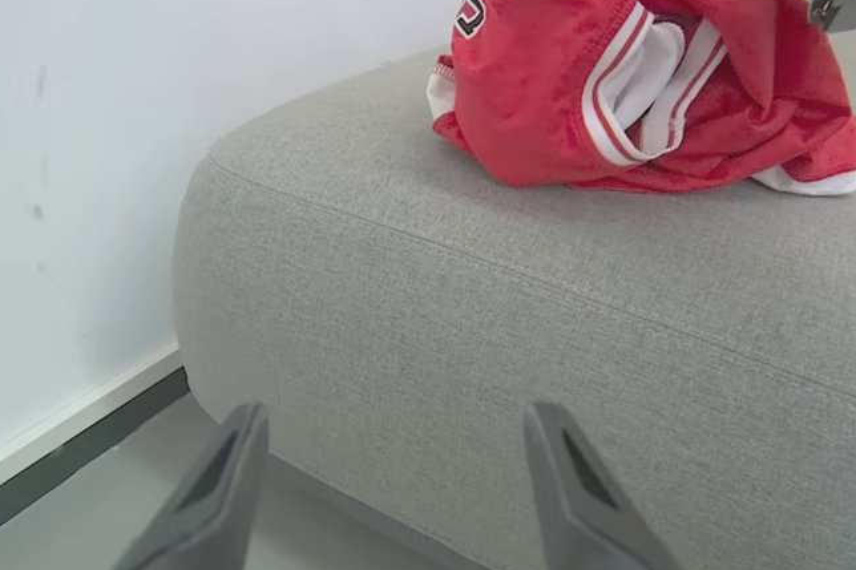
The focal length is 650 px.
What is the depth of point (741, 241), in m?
0.35
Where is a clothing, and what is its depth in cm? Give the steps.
Position in the image: (636, 76)
Edges: (451, 40), (830, 46)
Apparent size = √((830 − 451)² + (46 − 40)²) = 379 px
Physical size ≈ 20.1 cm
Distance from the camera = focal length × physical size ÷ apparent size = 650 × 20.1 ÷ 379 = 34.5 cm
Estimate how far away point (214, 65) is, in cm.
57.8
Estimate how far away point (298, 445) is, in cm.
48.5
